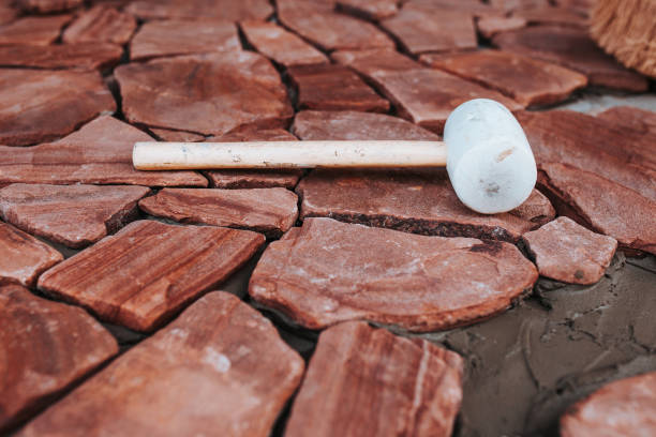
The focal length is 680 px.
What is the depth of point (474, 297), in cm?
48.0
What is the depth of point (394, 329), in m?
0.469
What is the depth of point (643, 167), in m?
0.619
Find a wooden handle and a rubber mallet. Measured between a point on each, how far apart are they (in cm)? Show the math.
Wooden handle: pixel (286, 155), depth ≈ 57.0 cm
Rubber mallet: pixel (464, 156), depth ≈ 51.9 cm
Difference across the image ≈ 13.9 cm
Depth difference = 57.0 − 51.9 = 5.1 cm
Total distance = √(difference across the image² + depth difference²) = √(13.9² + 5.1²) = 14.8 cm
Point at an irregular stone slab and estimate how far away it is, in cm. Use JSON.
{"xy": [385, 279], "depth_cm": 48.7}
